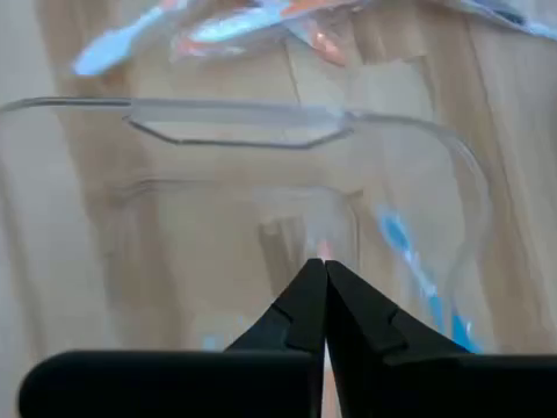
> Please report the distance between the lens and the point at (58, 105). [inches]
around 8.4 in
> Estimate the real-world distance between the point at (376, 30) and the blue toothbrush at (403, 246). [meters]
around 0.137 m
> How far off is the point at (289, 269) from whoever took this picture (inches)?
around 8.8 in
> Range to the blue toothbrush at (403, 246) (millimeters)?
around 233 mm
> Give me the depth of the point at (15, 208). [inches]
around 8.2 in
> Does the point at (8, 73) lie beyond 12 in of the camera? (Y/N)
N
